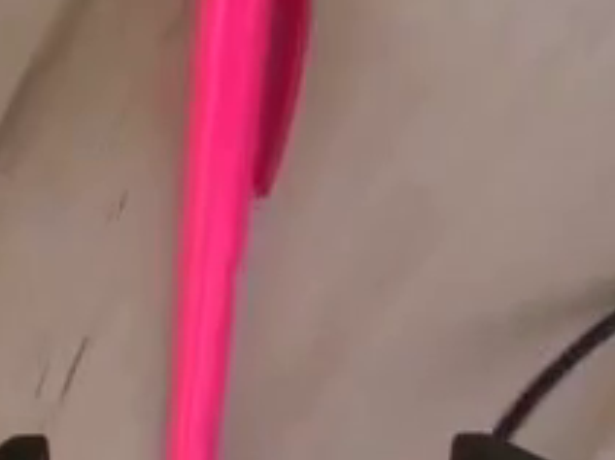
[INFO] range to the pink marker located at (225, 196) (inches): 6.2
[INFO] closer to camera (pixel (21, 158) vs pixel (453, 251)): pixel (21, 158)
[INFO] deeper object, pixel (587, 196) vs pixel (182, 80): pixel (587, 196)
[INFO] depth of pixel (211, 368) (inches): 6.7
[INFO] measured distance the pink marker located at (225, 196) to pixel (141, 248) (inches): 0.8
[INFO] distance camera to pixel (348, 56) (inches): 6.3
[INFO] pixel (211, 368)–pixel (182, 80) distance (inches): 2.0
